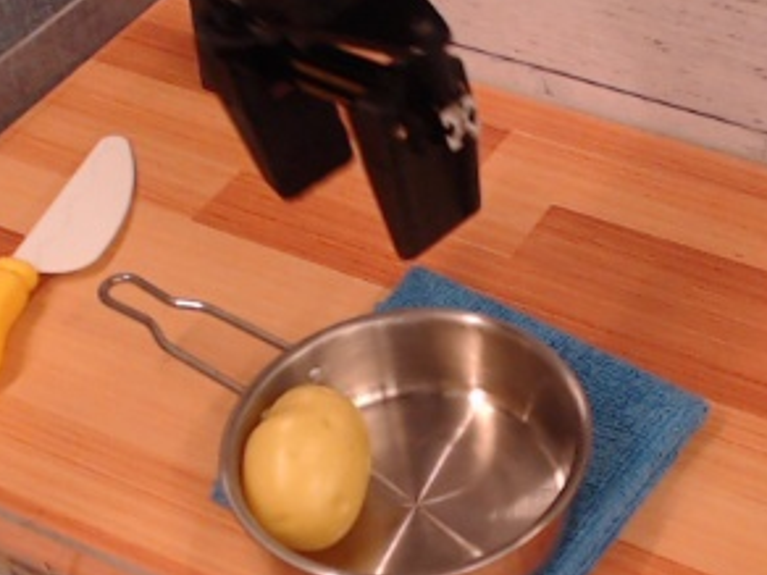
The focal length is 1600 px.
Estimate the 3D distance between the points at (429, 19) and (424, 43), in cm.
1.0
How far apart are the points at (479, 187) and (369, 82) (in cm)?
4.2
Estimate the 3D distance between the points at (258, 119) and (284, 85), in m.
0.013
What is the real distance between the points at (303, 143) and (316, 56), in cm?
4.9
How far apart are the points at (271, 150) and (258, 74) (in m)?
0.023
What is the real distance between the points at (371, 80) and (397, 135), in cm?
1.9
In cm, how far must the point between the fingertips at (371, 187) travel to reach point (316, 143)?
2.7
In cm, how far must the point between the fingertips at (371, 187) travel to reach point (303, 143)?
2.8
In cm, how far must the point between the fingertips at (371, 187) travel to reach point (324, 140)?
2.8
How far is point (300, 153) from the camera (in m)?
0.454
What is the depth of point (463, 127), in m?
0.386
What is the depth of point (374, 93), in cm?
38.3
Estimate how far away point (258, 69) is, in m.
0.433
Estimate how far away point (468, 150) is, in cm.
40.9
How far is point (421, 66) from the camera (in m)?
0.375
